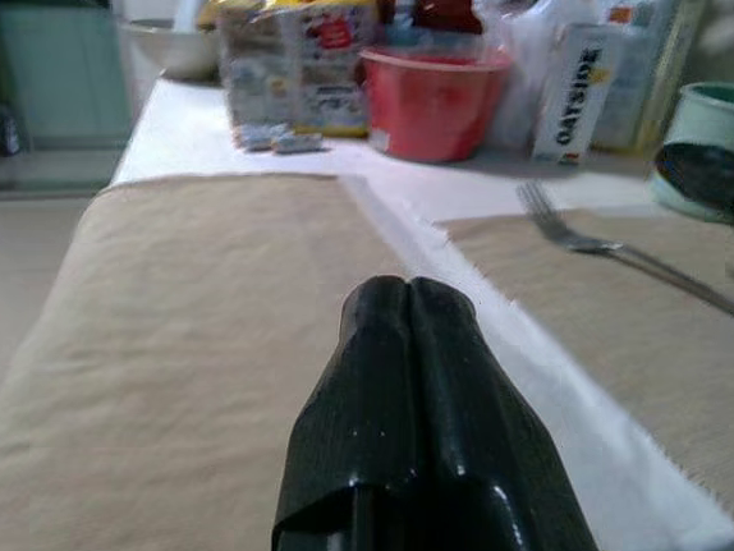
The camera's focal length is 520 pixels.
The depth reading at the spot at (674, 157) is 13.5 inches.
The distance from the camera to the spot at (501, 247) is 12.6 inches.
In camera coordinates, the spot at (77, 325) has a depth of 8.8 inches.
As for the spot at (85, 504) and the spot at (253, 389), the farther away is the spot at (253, 389).
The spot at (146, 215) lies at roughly 12.7 inches from the camera.
